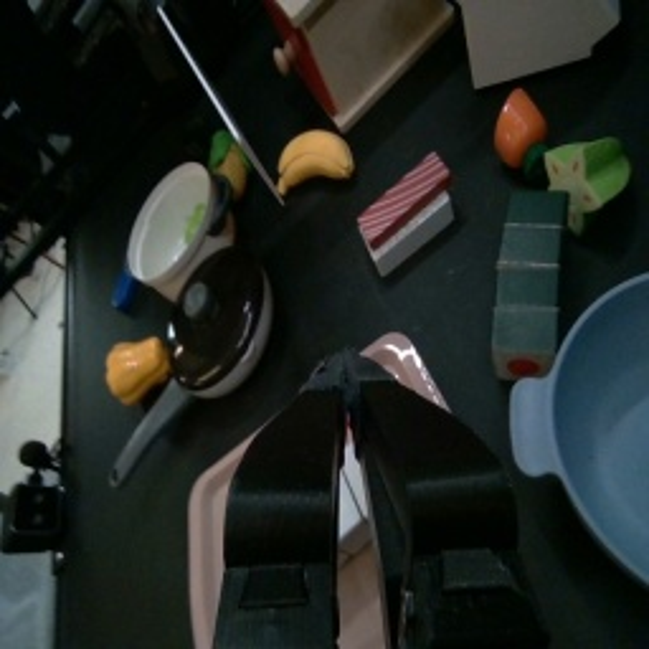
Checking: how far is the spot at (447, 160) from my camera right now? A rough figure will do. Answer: ~0.36 meters
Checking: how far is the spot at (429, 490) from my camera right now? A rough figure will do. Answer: ~0.07 meters
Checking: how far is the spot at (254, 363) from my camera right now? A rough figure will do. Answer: ~0.35 meters
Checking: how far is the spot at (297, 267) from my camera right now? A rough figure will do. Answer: ~0.40 meters
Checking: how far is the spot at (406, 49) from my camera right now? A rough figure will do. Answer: ~0.42 meters
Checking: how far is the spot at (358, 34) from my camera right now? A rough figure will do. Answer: ~0.39 meters
